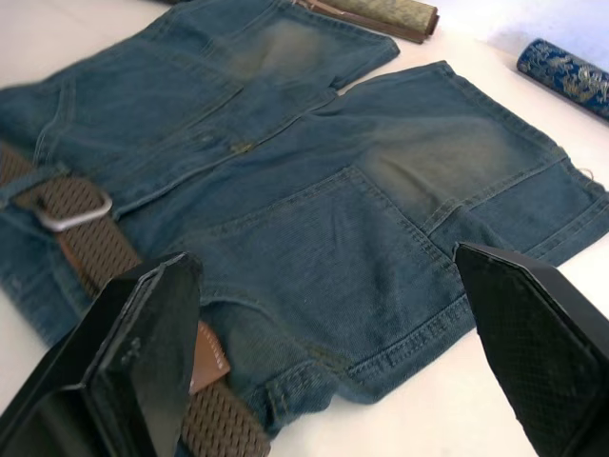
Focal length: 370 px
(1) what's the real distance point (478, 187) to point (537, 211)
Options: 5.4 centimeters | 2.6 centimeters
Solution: 5.4 centimeters
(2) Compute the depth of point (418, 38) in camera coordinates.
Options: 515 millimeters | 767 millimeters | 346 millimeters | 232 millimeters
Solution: 515 millimeters
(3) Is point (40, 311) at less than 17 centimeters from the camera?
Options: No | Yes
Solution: No
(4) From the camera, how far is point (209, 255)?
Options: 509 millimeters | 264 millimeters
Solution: 264 millimeters
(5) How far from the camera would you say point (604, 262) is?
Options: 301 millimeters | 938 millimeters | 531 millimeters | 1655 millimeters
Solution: 301 millimeters
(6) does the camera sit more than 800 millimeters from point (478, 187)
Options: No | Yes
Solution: No
